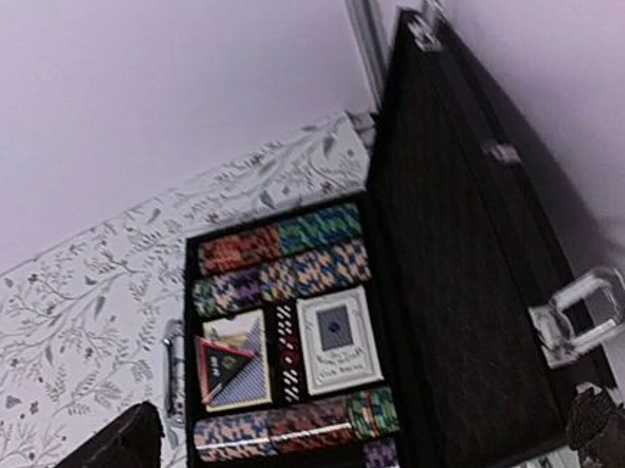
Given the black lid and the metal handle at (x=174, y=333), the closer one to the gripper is the black lid.
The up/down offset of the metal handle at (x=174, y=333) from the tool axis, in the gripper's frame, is 25.7 cm down.
